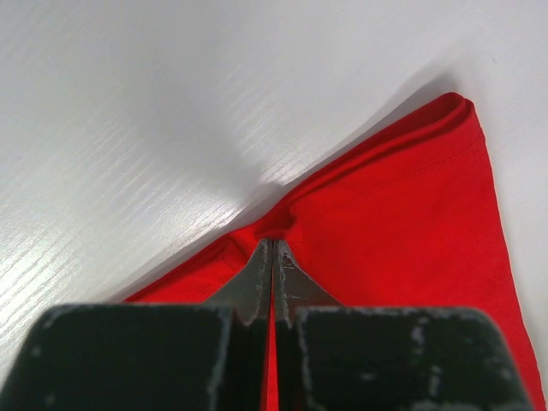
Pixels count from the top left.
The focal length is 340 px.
Is it more than 300 mm from the camera to the point at column 365, row 126?
Answer:
no
I'm trying to figure out if the point at column 374, row 223 or the point at column 53, row 27 is closer to the camera. Which?
Answer:
the point at column 53, row 27
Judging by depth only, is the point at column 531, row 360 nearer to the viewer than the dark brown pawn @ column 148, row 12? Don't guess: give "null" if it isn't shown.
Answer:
null
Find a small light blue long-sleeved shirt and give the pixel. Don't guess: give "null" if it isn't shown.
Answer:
null
